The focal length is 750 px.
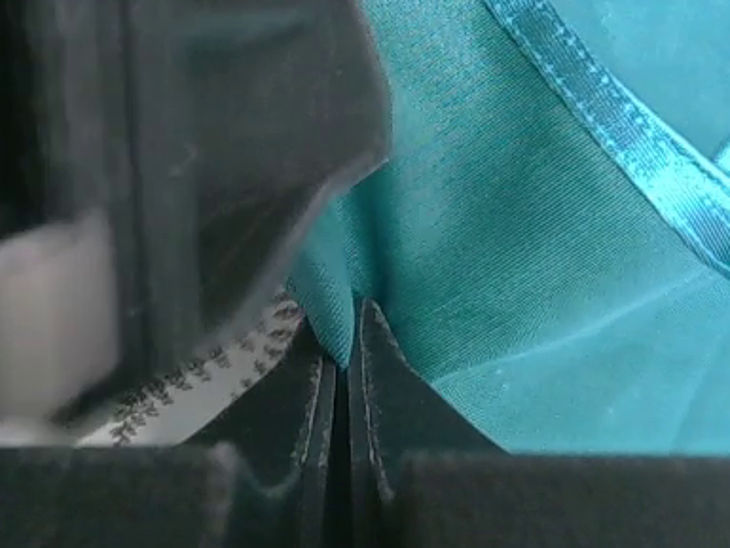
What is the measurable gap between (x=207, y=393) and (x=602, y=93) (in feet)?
0.327

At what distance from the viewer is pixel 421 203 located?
142 mm

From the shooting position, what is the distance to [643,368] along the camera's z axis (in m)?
0.168

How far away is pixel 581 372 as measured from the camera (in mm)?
165

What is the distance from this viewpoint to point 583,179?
0.149 meters

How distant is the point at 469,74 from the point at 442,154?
16mm

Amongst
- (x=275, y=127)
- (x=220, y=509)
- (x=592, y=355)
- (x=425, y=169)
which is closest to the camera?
(x=220, y=509)

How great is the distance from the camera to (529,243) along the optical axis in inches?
5.90

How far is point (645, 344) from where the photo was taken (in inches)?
6.53

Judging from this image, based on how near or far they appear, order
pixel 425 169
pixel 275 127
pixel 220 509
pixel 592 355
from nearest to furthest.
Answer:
pixel 220 509, pixel 275 127, pixel 425 169, pixel 592 355

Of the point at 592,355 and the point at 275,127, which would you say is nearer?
the point at 275,127

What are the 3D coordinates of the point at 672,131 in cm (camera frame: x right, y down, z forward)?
(6.4, -3.0, 15.4)

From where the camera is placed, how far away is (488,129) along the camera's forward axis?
0.142 metres

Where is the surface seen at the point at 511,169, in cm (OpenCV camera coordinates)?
(2.9, -2.1, 14.6)

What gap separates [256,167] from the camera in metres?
0.074

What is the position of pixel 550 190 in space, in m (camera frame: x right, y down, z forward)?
(0.037, -0.017, 0.148)

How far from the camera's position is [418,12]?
0.133 m

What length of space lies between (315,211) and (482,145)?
67mm

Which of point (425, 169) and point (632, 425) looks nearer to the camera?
point (425, 169)

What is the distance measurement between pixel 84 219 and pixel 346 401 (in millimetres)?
58

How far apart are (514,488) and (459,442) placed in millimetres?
49

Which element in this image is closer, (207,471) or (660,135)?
(207,471)

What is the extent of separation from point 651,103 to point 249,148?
110 millimetres
